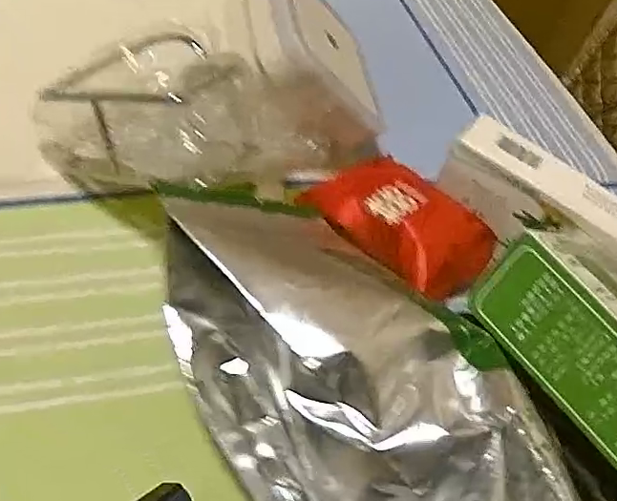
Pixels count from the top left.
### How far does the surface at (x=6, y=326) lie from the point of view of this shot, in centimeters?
18.7 cm

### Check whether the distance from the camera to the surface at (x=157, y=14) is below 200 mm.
no

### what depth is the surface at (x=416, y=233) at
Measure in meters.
0.228 m

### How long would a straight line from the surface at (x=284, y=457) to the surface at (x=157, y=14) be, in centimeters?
23.1 cm

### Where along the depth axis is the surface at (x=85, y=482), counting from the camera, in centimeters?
16.4 cm

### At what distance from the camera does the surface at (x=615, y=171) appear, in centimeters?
33.8 cm

